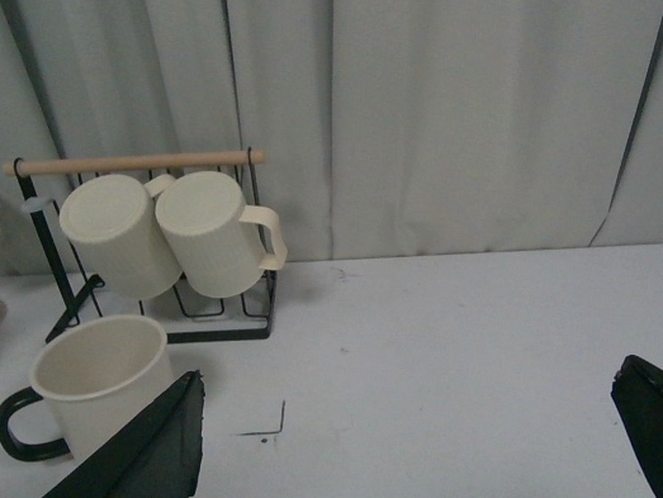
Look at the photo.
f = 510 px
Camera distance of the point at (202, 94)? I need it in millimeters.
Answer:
506 mm
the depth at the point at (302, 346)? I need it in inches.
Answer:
20.2 in
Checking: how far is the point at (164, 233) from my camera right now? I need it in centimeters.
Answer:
46.2 cm
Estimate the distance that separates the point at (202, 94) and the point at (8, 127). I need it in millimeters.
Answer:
208 mm
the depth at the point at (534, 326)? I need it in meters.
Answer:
0.525 m
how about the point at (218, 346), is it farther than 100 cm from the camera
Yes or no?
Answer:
no
